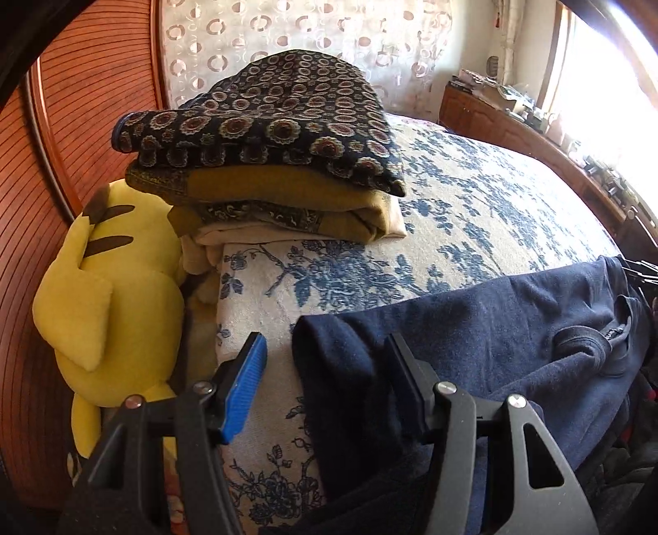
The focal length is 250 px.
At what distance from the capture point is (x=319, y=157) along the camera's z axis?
0.115 m

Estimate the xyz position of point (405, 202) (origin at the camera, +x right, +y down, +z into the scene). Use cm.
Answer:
(6.9, -6.3, 21.0)

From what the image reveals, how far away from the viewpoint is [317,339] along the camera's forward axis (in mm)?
117

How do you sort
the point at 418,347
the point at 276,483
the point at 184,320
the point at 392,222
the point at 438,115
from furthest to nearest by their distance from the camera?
the point at 438,115 > the point at 184,320 > the point at 392,222 > the point at 418,347 > the point at 276,483

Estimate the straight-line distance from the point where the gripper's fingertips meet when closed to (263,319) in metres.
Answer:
0.036

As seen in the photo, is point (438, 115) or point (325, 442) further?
point (438, 115)

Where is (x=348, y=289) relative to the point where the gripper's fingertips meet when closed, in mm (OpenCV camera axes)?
(13, -26, 18)

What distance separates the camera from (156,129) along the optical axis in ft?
0.309

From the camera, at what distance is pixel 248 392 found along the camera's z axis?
0.290 ft

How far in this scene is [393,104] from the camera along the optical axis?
5.640 ft

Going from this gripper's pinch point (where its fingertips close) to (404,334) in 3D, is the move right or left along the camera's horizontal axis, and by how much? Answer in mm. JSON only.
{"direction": "right", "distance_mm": 40}

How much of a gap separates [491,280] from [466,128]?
6.935ft

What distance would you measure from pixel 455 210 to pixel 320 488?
0.780 feet

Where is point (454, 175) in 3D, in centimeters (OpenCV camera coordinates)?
(15.5, -12.0, 26.4)

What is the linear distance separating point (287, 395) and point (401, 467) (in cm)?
6.2

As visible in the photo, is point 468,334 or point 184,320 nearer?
point 468,334

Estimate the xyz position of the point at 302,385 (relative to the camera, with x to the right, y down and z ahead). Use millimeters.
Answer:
(-12, 52, 109)

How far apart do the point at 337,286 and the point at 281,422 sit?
0.270 feet

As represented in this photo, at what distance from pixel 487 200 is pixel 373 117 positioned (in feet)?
0.558

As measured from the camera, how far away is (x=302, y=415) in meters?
0.102

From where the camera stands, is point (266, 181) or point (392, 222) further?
point (392, 222)

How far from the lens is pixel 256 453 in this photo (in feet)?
0.289

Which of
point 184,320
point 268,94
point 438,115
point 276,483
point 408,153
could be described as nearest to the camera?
point 276,483

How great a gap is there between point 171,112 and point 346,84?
0.176 metres

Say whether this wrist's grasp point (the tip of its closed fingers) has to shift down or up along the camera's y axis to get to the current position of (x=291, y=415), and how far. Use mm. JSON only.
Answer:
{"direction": "down", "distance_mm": 30}

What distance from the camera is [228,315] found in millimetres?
130

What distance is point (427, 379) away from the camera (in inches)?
3.14
